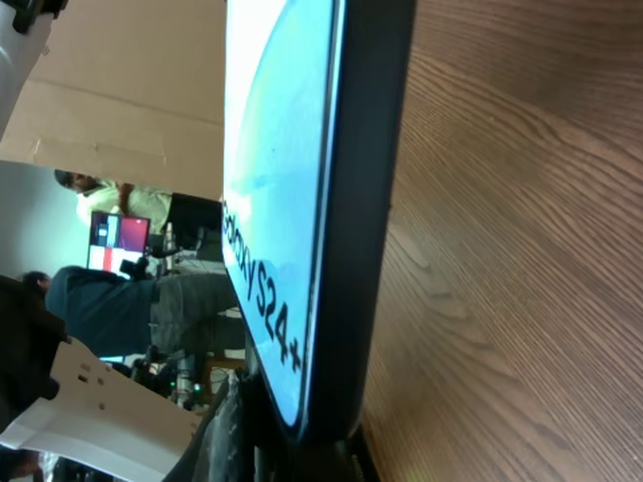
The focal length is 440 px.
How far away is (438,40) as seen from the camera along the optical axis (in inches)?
18.24

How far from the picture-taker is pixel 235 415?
69 millimetres

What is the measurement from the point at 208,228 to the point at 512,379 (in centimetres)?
253.6

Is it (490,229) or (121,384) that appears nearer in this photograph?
(121,384)

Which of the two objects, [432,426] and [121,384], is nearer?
[121,384]

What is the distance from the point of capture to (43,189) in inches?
124.75

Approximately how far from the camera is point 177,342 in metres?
1.553

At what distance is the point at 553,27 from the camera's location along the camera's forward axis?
34.0 cm

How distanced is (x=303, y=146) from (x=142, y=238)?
2.105 metres

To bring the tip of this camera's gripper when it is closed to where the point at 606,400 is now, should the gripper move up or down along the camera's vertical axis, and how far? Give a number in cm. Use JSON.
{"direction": "down", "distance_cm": 5.8}

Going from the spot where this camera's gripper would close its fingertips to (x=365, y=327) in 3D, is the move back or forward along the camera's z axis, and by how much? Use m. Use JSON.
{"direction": "back", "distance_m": 0.046}

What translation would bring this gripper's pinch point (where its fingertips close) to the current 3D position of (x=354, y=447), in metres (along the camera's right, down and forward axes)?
(0.045, 0.194, 0.390)

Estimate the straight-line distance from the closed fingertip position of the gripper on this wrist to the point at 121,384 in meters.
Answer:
0.268

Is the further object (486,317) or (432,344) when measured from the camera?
(432,344)

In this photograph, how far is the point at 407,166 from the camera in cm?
48.0

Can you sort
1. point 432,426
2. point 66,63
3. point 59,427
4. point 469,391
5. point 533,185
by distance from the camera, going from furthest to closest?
point 66,63
point 432,426
point 469,391
point 533,185
point 59,427

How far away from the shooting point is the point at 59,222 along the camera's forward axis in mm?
3265

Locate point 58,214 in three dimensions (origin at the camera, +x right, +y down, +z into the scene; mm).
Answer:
(-2092, -207, 3247)

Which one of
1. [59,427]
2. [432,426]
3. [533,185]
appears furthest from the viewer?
[432,426]

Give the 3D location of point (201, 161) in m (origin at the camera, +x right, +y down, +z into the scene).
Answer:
(-0.211, -0.140, 0.744)

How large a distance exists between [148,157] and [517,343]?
0.623 metres

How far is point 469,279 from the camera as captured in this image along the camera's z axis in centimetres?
37.6

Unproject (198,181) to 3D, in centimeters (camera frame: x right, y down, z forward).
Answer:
(-21.8, -10.6, 75.4)

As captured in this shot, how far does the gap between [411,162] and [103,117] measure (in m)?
0.506

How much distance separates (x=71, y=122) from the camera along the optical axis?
661 mm

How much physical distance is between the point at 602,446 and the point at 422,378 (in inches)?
6.14

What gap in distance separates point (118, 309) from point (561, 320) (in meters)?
1.596
